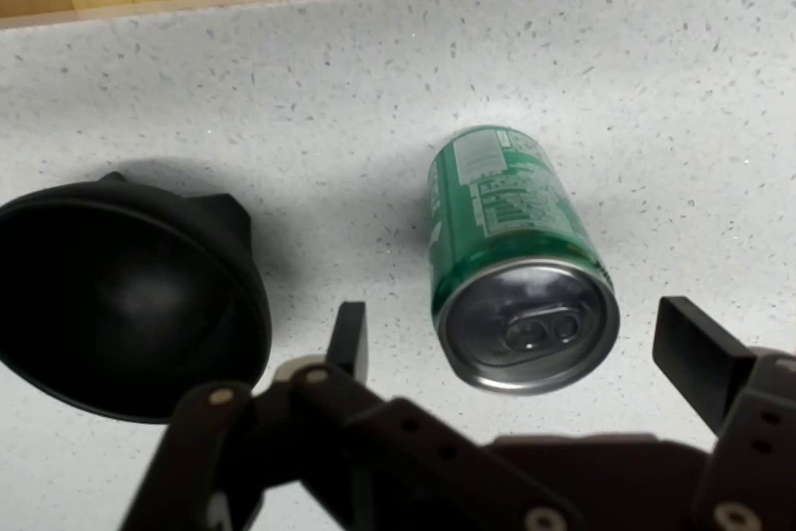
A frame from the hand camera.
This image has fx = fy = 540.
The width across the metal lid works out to 5.3 centimetres.
